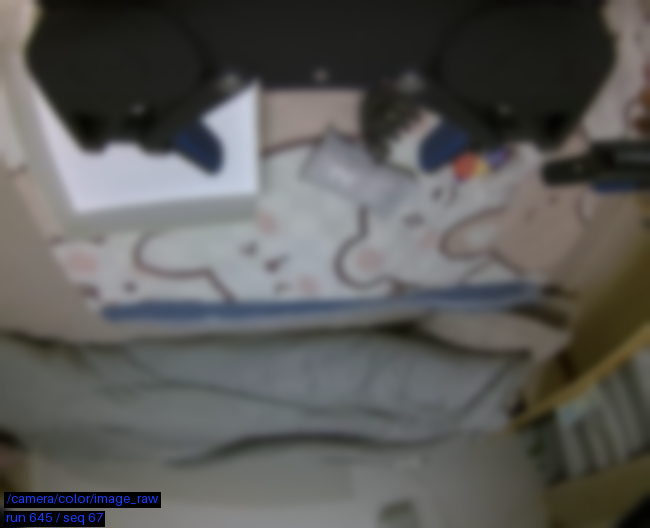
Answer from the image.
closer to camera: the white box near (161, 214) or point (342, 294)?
white box near (161, 214)
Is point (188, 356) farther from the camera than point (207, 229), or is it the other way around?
point (188, 356)
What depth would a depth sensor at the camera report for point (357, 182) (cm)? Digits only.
34.5
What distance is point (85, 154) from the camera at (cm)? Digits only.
26.6
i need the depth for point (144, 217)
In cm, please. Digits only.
32.0
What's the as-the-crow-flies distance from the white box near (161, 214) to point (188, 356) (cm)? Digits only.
37.7
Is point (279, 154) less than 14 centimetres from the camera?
no
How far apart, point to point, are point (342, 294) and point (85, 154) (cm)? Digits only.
43.0
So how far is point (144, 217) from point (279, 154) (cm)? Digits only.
18.0
